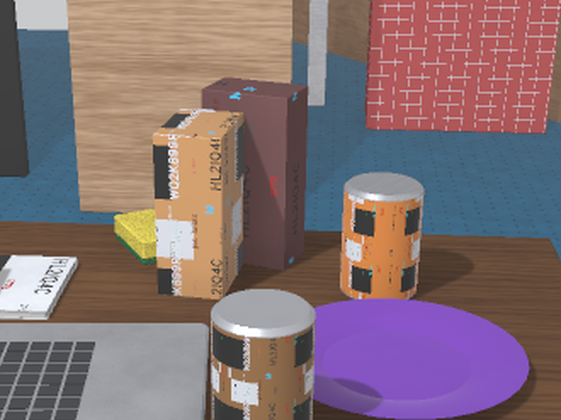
Input: Estimate the distance from the camera to the book near (0,284).
Output: 102.9 cm or so.
Input: Which is farther out, the plate near (412,359) or the box near (269,164)?
Output: It's the box.
Input: Estimate the distance that separates the plate near (412,359) and the book near (0,284).
Output: Best guess: 40.4 cm.
Input: How far away from the viewer does the surface at (182,315) sit?
Output: Roughly 99.2 cm from the viewpoint.
